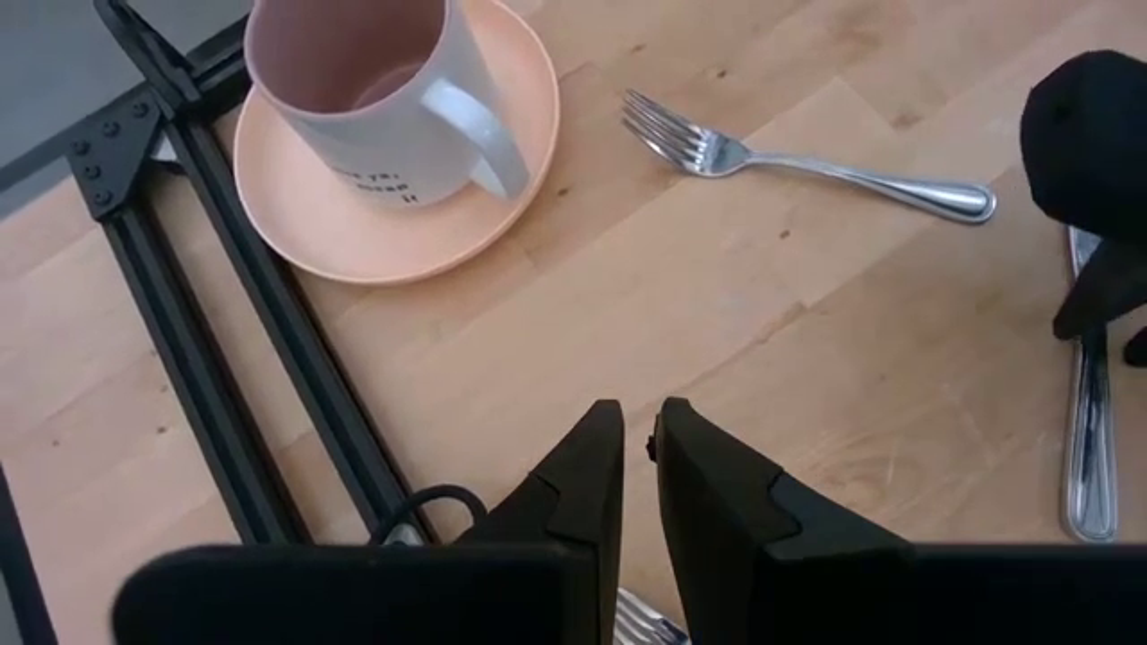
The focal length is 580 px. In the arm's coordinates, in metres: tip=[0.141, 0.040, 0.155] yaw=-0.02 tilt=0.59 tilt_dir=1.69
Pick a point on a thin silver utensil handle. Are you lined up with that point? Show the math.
Thin silver utensil handle: pixel (954, 199)
Spot straight below the gripper: (633, 453)
Gap right in the picture ≈ 0.161 m
Gap up in the picture ≈ 0.122 m
Picture right, in the arm's axes = (cos(yaw), sin(yaw)) = (cos(-0.02), sin(-0.02)) = (1.000, -0.020)
Picture up, in the arm's axes = (-sin(yaw), cos(yaw)) = (0.020, 1.000)
Move = gap right · picture right + gap up · picture up = 0.161 · (1.000, -0.020) + 0.122 · (0.020, 1.000) = (0.163, 0.119) m
Goal = tip + move = (0.141, 0.040) + (0.163, 0.119) = (0.304, 0.159) m
Length of the move = √(0.163² + 0.119²) = 0.202 m
Lined up (within 0.02 m)? 0.202 ≥ 0.02, so no
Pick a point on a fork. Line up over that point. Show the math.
Fork: pixel (703, 151)
Spot straight below the gripper: (633, 453)
Gap right in the picture ≈ 0.040 m
Gap up in the picture ≈ 0.157 m
Picture right, in the arm's axes = (cos(yaw), sin(yaw)) = (cos(-0.02), sin(-0.02)) = (1.000, -0.020)
Picture up, in the arm's axes = (-sin(yaw), cos(yaw)) = (0.020, 1.000)
Move = gap right · picture right + gap up · picture up = 0.040 · (1.000, -0.020) + 0.157 · (0.020, 1.000) = (0.043, 0.156) m
Goal = tip + move = (0.141, 0.040) + (0.043, 0.156) = (0.184, 0.196) m
Length of the move = √(0.043² + 0.156²) = 0.162 m
Lined up to begin with (within 0.02 m)? 0.162 ≥ 0.02, so no
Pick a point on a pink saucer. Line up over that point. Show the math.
Pink saucer: pixel (355, 242)
Spot straight below the gripper: (633, 453)
Gap right in the picture ≈ -0.148 m
Gap up in the picture ≈ 0.112 m
Picture right, in the arm's axes = (cos(yaw), sin(yaw)) = (cos(-0.02), sin(-0.02)) = (1.000, -0.020)
Picture up, in the arm's axes = (-sin(yaw), cos(yaw)) = (0.020, 1.000)
Move = gap right · picture right + gap up · picture up = -0.148 · (1.000, -0.020) + 0.112 · (0.020, 1.000) = (-0.146, 0.115) m
Goal = tip + move = (0.141, 0.040) + (-0.146, 0.115) = (-0.005, 0.155) m
Length of the move = √((-0.146)² + 0.115²) = 0.186 m
Lined up to begin with (within 0.02 m)? 0.186 ≥ 0.02, so no
